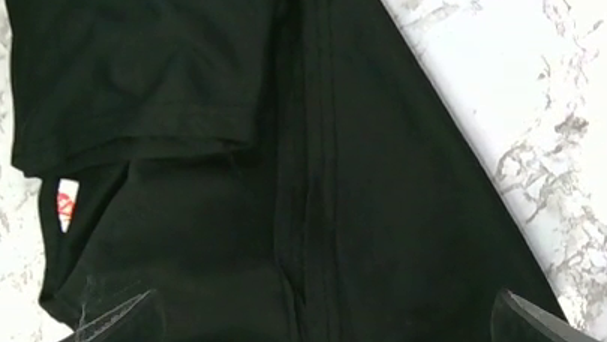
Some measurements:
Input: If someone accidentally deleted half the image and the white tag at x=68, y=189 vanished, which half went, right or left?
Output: Left
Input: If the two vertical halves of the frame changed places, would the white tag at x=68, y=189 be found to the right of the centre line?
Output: Yes
